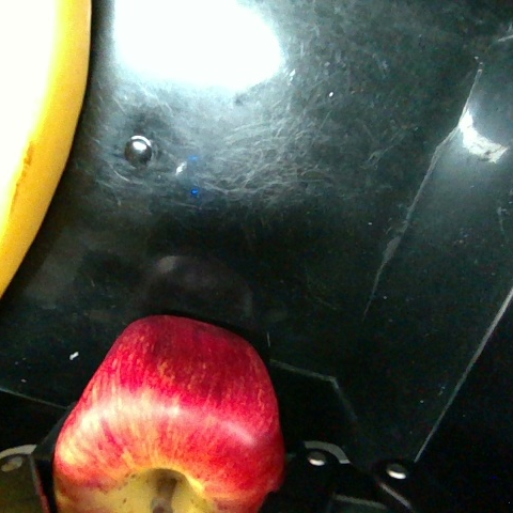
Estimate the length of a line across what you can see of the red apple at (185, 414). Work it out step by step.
True size ≈ 5.6 cm
Opposite edges: (70, 414), (279, 414)
Apparent size = 279 - 70 = 209 px
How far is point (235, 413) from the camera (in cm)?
10.4
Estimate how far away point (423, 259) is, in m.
0.154
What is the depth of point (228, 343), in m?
0.134
